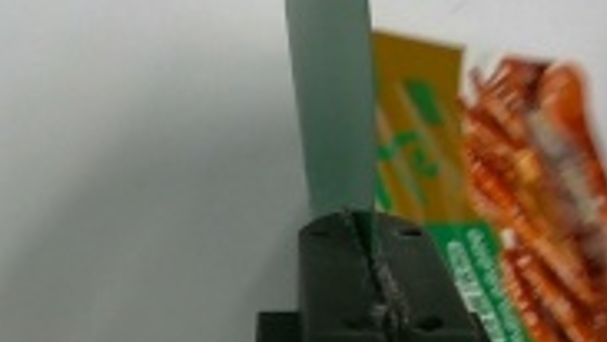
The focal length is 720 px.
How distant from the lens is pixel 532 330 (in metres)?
0.24

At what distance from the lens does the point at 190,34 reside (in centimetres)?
25.5

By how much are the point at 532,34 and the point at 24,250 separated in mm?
202

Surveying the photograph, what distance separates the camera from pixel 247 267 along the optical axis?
22.9 centimetres

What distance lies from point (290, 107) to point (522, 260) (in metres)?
0.10

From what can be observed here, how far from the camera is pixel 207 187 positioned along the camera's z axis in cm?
23.6

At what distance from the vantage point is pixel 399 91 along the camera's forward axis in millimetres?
256

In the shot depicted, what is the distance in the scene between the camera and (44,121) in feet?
0.76

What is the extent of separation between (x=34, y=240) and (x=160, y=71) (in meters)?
0.07

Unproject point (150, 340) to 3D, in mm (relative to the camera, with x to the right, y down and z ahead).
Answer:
(-46, 51, 215)

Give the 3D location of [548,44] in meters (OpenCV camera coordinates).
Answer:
(0.096, -0.049, 0.286)

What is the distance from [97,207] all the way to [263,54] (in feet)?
0.26

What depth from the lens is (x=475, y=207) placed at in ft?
0.82

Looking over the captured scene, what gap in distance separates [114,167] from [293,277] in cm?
6.8

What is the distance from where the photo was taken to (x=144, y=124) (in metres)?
0.24

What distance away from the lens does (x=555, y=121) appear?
271mm

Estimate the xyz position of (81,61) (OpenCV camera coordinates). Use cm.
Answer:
(-7.4, -3.6, 24.3)
